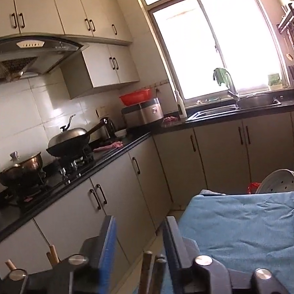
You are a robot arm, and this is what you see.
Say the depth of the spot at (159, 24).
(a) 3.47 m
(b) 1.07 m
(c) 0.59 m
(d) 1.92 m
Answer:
d
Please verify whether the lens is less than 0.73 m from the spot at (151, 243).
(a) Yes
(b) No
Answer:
b
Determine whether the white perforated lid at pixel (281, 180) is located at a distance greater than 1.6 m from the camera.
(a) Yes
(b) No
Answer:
b
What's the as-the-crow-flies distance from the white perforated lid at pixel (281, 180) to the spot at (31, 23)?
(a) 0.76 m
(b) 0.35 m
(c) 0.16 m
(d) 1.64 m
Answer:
d
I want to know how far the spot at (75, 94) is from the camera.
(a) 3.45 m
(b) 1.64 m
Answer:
b
